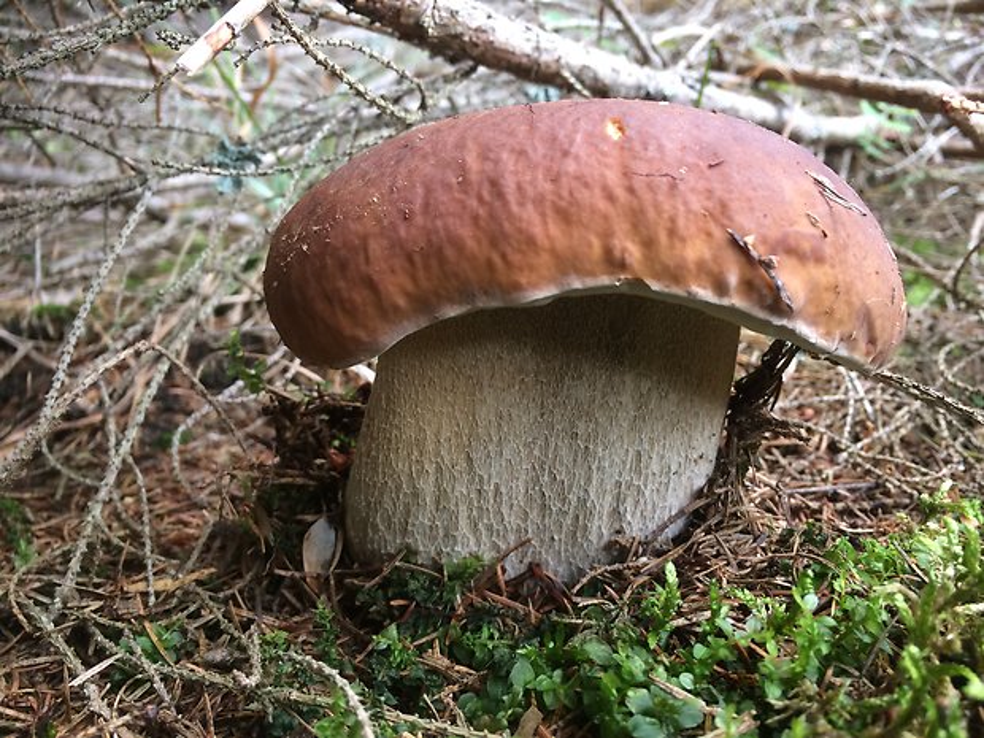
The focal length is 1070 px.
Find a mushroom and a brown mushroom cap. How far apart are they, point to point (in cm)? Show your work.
Mushroom: at (565, 315), depth ≈ 25.7 cm
Brown mushroom cap: at (584, 229), depth ≈ 22.0 cm
Difference across the image ≈ 1.6 cm
Depth difference = 25.7 - 22.0 = 3.7 cm
Distance = √(difference across the image² + depth difference²) = √(1.6² + 3.7²) = 4.0 cm
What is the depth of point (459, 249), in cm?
22.5
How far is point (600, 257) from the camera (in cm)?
22.0
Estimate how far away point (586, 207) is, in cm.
22.2
